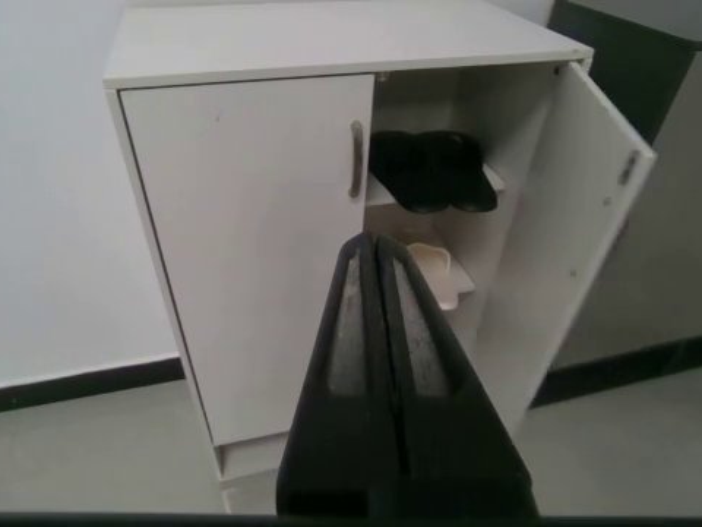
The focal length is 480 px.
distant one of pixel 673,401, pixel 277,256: pixel 673,401
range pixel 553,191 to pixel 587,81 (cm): 15.3
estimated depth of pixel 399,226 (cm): 104.6
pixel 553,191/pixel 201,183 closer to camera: pixel 201,183
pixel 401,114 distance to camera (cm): 92.1
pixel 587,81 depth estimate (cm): 59.4
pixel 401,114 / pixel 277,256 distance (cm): 43.4
